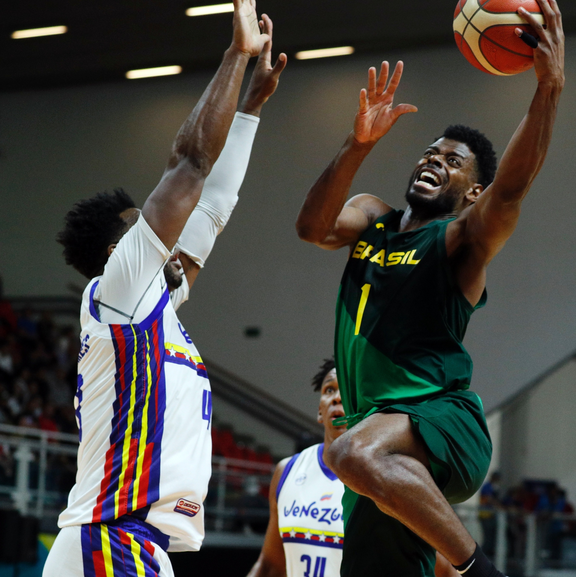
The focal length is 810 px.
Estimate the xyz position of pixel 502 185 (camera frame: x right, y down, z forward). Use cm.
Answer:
(78, -38, 297)

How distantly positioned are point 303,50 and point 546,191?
509cm

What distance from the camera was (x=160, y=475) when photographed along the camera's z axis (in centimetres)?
287

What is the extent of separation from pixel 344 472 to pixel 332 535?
4.28 ft

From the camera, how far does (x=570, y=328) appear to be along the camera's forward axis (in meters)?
13.8

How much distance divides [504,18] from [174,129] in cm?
1334

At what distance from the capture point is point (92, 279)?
3.17 metres

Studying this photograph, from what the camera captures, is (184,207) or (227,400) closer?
(184,207)

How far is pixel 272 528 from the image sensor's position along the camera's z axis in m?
4.33

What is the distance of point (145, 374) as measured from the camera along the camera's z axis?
115 inches

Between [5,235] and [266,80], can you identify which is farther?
[5,235]

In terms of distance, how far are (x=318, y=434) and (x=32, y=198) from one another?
25.4 feet

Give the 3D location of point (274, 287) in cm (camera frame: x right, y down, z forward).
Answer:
(-26, -2, 1543)

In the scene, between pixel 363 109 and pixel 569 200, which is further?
pixel 569 200

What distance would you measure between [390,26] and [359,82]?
3.77 feet

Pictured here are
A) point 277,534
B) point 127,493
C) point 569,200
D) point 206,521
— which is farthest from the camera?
point 569,200

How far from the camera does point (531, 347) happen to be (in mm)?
13922

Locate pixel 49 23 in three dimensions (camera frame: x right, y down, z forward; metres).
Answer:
(-4.21, -4.68, 14.39)

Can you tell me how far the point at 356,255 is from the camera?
3.54 m

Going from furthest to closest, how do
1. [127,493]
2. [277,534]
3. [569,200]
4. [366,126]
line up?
1. [569,200]
2. [277,534]
3. [366,126]
4. [127,493]

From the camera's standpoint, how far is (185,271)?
358 cm

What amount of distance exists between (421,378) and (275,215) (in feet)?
40.5

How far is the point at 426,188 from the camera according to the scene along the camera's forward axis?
3459mm
